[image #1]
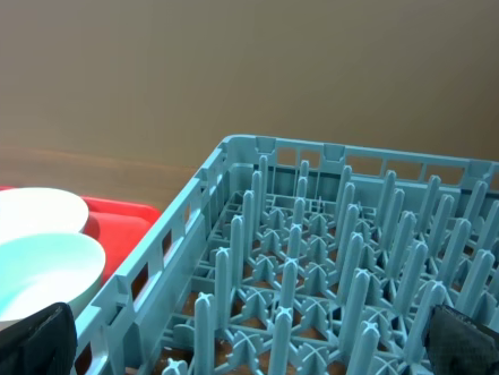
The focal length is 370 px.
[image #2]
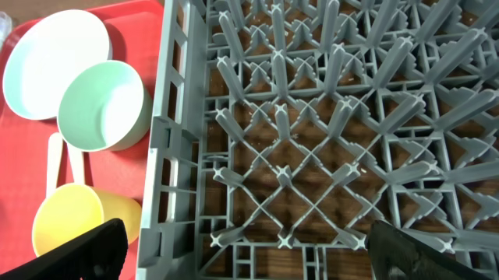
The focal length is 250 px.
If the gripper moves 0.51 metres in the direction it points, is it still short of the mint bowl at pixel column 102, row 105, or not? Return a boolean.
False
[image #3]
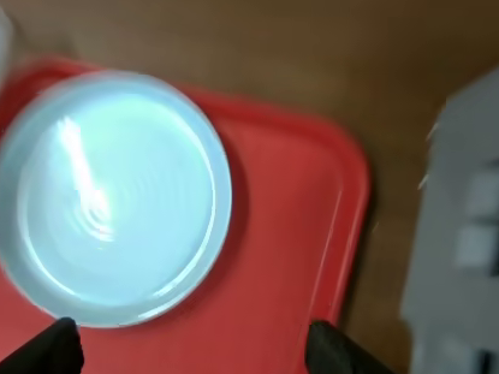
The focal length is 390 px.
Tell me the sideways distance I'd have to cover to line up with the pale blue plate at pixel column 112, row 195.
0.064 metres left
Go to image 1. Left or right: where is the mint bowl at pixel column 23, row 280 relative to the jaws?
Left
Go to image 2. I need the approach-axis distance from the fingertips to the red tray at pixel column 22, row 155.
0.247 metres
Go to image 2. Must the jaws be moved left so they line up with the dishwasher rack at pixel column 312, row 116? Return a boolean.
False
